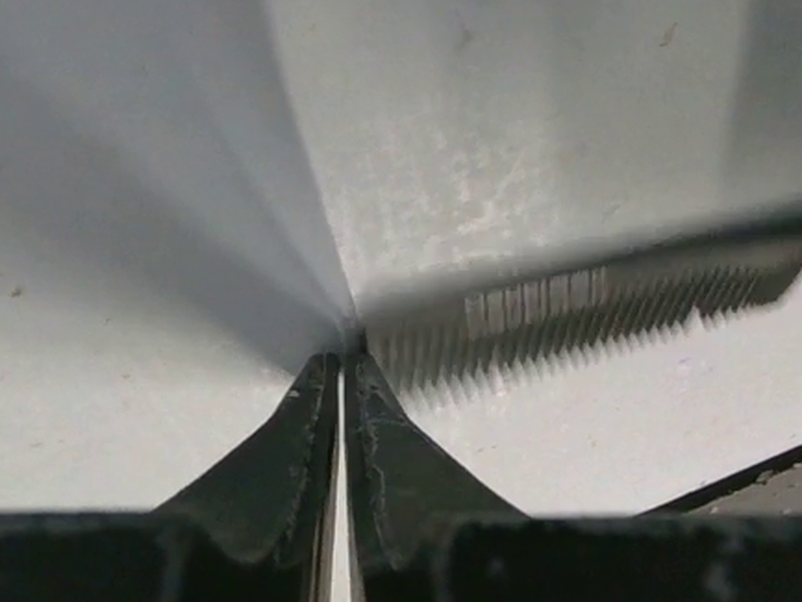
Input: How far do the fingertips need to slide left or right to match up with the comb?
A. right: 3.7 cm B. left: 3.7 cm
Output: A.
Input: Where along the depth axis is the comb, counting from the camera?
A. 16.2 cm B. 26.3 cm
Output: A.
